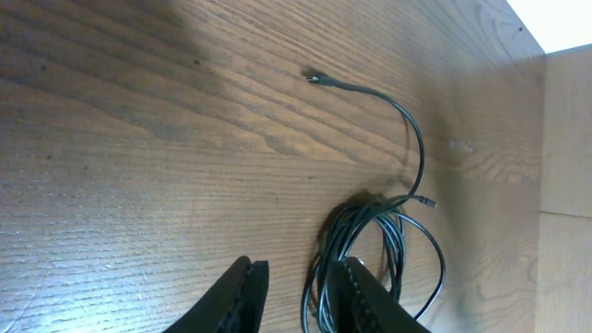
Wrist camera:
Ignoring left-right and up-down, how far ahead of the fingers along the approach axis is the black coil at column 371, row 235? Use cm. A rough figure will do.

approximately 18 cm

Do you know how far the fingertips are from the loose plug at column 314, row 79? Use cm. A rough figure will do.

approximately 20 cm

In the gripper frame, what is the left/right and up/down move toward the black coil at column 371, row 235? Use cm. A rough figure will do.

right: 8 cm, down: 13 cm

